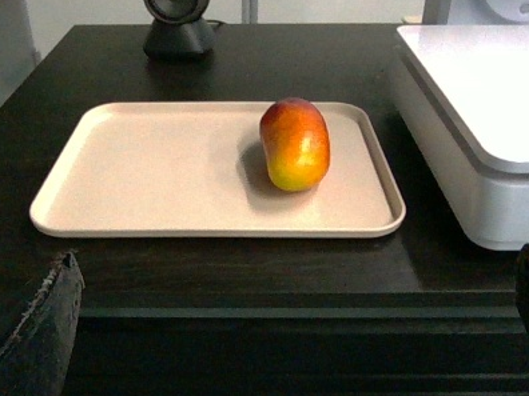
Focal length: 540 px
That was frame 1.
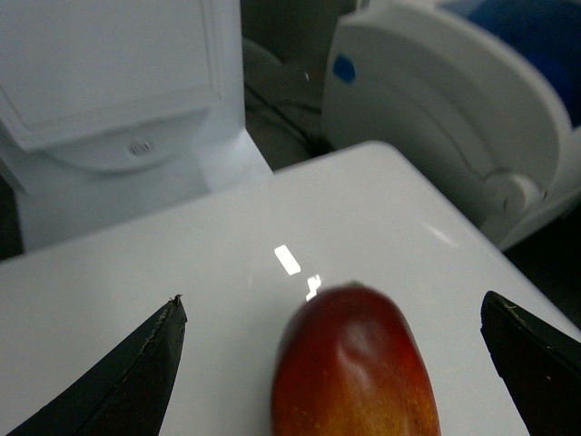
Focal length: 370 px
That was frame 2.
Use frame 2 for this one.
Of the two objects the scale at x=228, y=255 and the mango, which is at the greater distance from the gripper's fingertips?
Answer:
the scale
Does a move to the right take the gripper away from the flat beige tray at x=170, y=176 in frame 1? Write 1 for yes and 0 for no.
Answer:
1
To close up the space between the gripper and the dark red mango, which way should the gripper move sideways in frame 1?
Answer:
right
